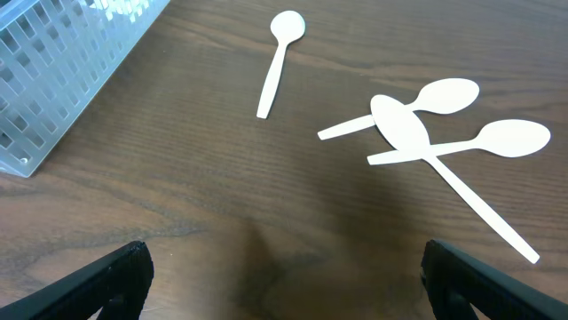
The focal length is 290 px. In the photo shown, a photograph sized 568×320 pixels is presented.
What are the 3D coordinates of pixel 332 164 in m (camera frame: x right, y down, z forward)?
(0.041, 0.005, 0.230)

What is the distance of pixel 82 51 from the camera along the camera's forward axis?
7.88 inches

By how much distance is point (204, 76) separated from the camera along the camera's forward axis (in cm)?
26.6

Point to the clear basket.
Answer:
(61,72)

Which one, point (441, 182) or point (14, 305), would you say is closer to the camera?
point (14, 305)

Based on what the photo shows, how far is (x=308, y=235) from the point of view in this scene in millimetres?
199

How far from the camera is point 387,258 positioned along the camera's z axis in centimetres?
19.6

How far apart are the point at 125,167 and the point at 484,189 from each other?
28.2 centimetres

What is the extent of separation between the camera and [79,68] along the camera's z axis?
202mm

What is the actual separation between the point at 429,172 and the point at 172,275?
0.21 metres

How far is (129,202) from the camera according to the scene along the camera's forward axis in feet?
0.65

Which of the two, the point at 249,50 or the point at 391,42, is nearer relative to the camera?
the point at 249,50

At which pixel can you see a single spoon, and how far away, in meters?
[277,61], 0.286 meters

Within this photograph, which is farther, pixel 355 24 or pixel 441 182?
pixel 355 24

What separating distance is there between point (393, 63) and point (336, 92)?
0.276ft

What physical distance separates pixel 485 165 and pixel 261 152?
0.19 meters

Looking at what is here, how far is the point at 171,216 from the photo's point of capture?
0.20 meters

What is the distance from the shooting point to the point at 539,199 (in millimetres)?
234

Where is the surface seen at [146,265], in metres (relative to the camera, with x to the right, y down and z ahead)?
(-0.047, 0.037, 0.100)
